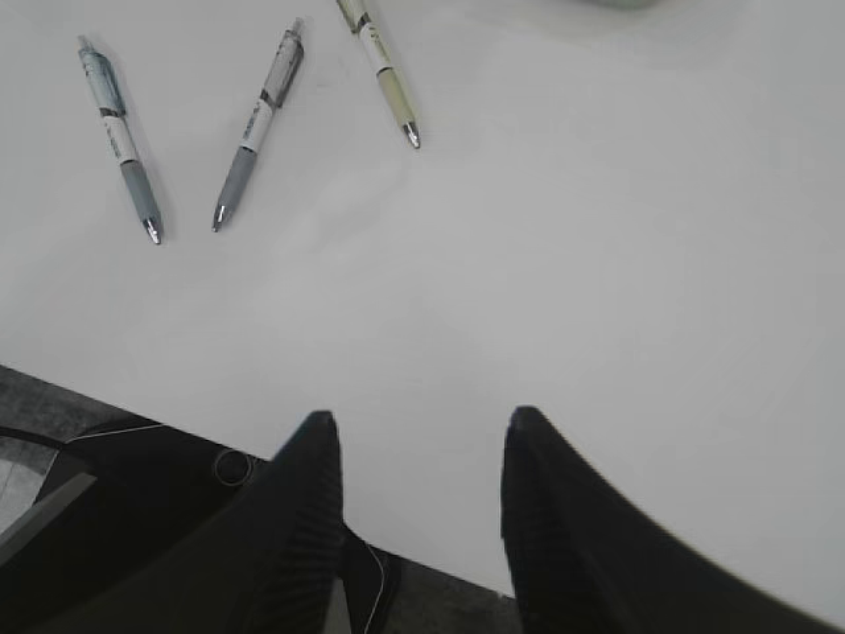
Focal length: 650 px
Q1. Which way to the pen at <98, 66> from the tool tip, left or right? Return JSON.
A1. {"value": "left"}

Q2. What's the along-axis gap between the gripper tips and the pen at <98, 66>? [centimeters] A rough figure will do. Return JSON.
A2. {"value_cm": 34}

